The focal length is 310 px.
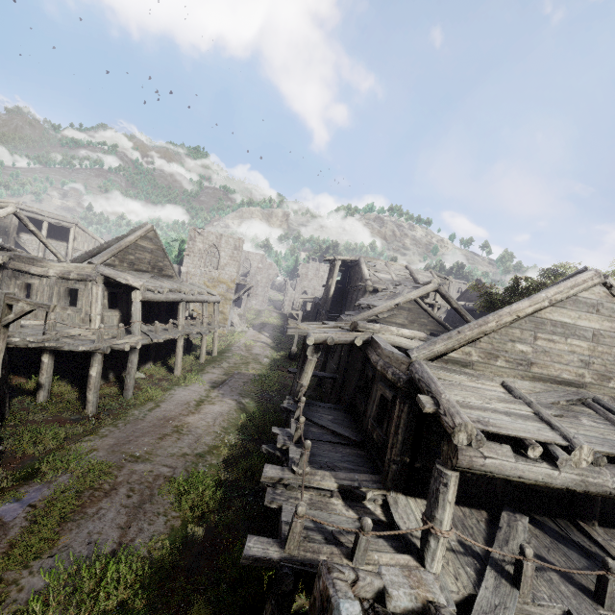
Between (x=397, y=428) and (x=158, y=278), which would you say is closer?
(x=397, y=428)

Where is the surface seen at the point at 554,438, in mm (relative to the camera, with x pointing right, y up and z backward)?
(4520, -2396, -5617)

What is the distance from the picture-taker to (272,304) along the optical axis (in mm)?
68688

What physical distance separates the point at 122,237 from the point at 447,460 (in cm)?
1998

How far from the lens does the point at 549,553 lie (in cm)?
631

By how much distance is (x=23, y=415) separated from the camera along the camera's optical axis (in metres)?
11.1

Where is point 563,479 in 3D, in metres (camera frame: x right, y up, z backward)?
(4.47, -3.01, -5.36)

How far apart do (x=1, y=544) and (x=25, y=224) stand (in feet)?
72.0

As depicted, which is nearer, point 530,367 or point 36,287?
point 530,367

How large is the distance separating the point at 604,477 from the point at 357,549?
4.54 metres

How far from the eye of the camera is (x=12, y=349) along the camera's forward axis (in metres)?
15.0

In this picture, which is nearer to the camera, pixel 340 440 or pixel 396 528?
pixel 396 528

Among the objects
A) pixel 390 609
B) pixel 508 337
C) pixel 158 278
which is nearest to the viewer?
pixel 390 609

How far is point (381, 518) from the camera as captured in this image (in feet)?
21.5

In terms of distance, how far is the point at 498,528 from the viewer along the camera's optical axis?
259 inches

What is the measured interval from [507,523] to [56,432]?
43.3 feet

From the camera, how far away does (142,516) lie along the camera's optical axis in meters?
7.45

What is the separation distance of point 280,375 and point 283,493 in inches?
665

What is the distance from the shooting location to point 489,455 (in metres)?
5.35

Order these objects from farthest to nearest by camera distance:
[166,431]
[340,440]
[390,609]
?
[166,431], [340,440], [390,609]

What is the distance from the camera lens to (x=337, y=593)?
292cm

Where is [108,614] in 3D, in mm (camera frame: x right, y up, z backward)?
(-3371, -5191, -5199)

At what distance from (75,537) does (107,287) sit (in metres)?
11.9
